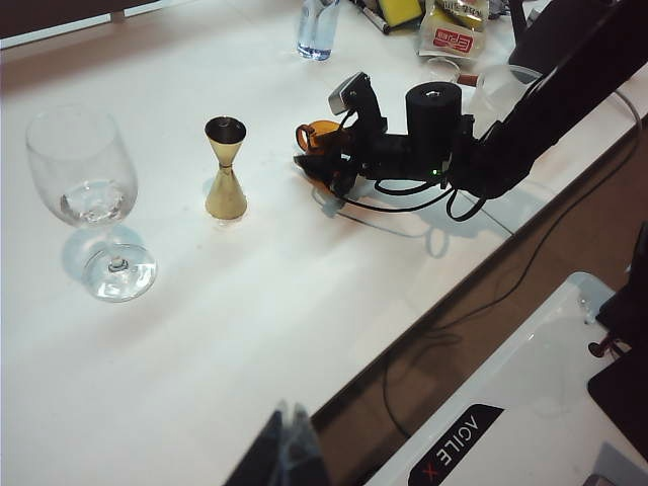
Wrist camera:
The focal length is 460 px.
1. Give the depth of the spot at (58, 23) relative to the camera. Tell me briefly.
In this image, the depth of the spot at (58, 23) is roughly 71.9 centimetres.
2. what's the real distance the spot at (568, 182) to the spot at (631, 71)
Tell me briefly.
The distance from the spot at (568, 182) to the spot at (631, 71) is 38.6 centimetres.
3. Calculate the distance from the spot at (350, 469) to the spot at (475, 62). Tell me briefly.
A string stretched from the spot at (350, 469) to the spot at (475, 62) would measure 94.3 centimetres.
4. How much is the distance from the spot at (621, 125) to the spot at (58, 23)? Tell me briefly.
The distance separating the spot at (621, 125) and the spot at (58, 23) is roughly 98.2 centimetres.
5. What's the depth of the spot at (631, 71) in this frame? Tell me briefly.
The range from the camera to the spot at (631, 71) is 37.4 centimetres.
